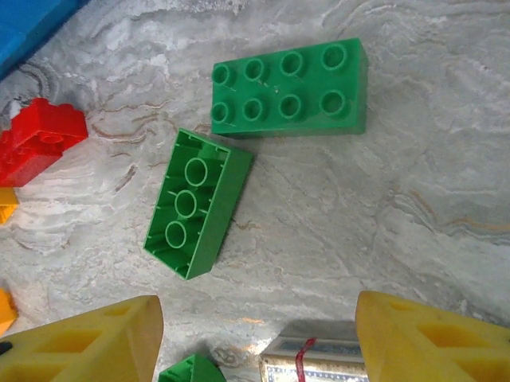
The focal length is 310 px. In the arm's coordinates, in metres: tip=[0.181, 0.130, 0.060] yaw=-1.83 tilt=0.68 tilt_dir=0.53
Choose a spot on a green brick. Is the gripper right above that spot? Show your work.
Green brick: pixel (205, 171)
Going straight down, the gripper lands at: (315, 271)
Gap right in the image ≈ -0.047 m
Gap up in the image ≈ 0.047 m
Image right, in the arm's axes = (cos(yaw), sin(yaw)) = (cos(-1.83), sin(-1.83)) = (-0.256, -0.967)
Image up, in the arm's axes = (-sin(yaw), cos(yaw)) = (0.967, -0.256)
Move = gap right × image right + gap up × image up = -0.047 × (-0.256, -0.967) + 0.047 × (0.967, -0.256) = (0.057, 0.033) m
Goal = tip + move = (0.181, 0.130) + (0.057, 0.033) = (0.238, 0.163) m
Distance to move = √(0.057² + 0.033²) = 0.066 m
Lined up (within 0.02 m)? 0.066 ≥ 0.02, so no
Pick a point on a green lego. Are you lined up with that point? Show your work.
Green lego: pixel (195, 369)
Going straight down, the gripper lands at: (315, 271)
Gap right in the image ≈ -0.057 m
Gap up in the image ≈ -0.050 m
Image right, in the arm's axes = (cos(yaw), sin(yaw)) = (cos(-1.83), sin(-1.83)) = (-0.256, -0.967)
Image up, in the arm's axes = (-sin(yaw), cos(yaw)) = (0.967, -0.256)
Move = gap right × image right + gap up × image up = -0.057 × (-0.256, -0.967) + (-0.050) × (0.967, -0.256) = (-0.034, 0.068) m
Goal = tip + move = (0.181, 0.130) + (-0.034, 0.068) = (0.147, 0.198) m
Distance to move = √((-0.034)² + 0.068²) = 0.076 m
Lined up (within 0.02 m)? 0.076 ≥ 0.02, so no
